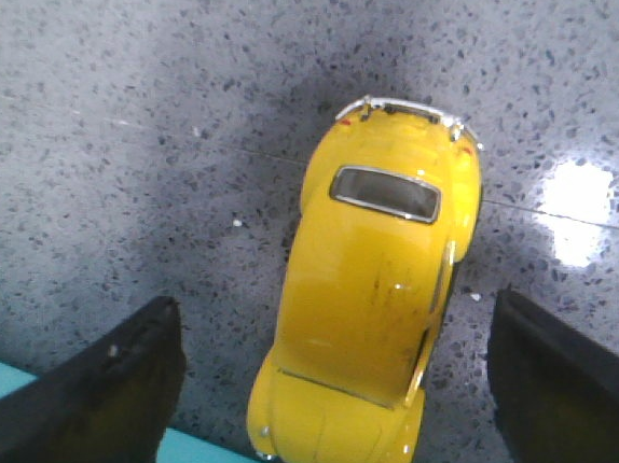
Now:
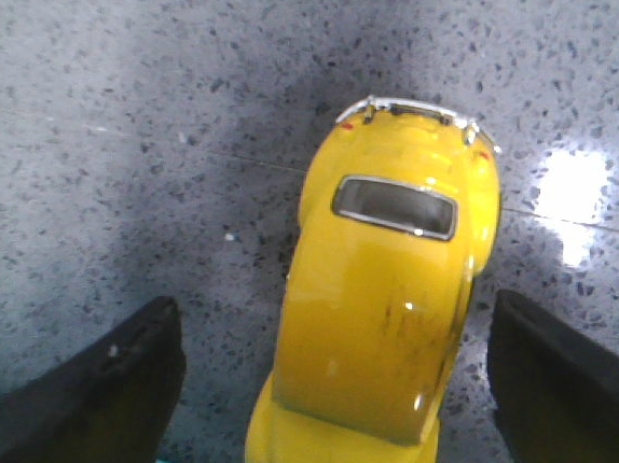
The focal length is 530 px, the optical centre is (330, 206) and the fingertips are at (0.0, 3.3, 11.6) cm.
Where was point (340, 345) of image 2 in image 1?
[334, 317]
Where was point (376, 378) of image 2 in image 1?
[365, 346]
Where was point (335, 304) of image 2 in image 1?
[330, 280]
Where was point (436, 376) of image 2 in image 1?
[418, 344]
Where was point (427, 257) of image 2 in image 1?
[413, 238]
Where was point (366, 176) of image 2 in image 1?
[361, 166]
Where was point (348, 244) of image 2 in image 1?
[343, 227]
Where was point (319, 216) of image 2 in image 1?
[318, 202]
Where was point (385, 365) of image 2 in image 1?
[373, 333]
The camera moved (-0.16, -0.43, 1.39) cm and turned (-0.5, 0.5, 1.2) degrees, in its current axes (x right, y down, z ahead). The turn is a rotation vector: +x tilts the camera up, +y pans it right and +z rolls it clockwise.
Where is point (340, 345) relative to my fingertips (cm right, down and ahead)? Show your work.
Match in image 1: (334, 317)
Lens distortion: small
Without the rotation = (334, 317) rotated by (0.5, -0.5, -1.2) degrees = (332, 312)
Shift in y = 312 - 345 = -33 px
Pixels from centre = 312 - 206 = 106 px
Depth = (focal length * move down - pixels from centre * move ahead) / shift = (530 * (-0.43) - 106 * 1.39) / (-33) = (-227.9 - 147.34) / (-33) = -375.24 / (-33) = 11.4 cm
Right of the camera = (x - centre x) * depth / focal length = (340 - 330) * 11.4 / 530 = 0.2 cm
Down from the camera = (y - centre y) * depth / focal length = (345 - 206) * 11.4 / 530 = 3.0 cm
From the fingertips = (right, down, depth) - fingertips = (0.2, 3.0, 11.4) - (0.0, 3.3, 11.6) = (0.2, -0.3, -0.2) cm
Would the fingertips close on that exact spot? yes
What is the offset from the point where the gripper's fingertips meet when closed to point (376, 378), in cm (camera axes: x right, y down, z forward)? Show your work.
Match in image 1: (365, 346)
Lens distortion: small
Without the rotation = (365, 346) rotated by (0.5, -0.5, -1.2) degrees = (363, 340)
Shift in y = 340 - 378 = -38 px
Pixels from centre = 340 - 206 = 134 px
Depth = (focal length * move down - pixels from centre * move ahead) / shift = (530 * (-0.43) - 134 * 1.39) / (-38) = (-227.9 - 186.26) / (-38) = -414.16 / (-38) = 10.9 cm
Right of the camera = (x - centre x) * depth / focal length = (376 - 330) * 10.9 / 530 = 0.9 cm
Down from the camera = (y - centre y) * depth / focal length = (378 - 206) * 10.9 / 530 = 3.5 cm
From the fingertips = (right, down, depth) - fingertips = (0.9, 3.5, 10.9) - (0.0, 3.3, 11.6) = (0.9, 0.2, -0.7) cm
Would the fingertips close on that exact spot? yes
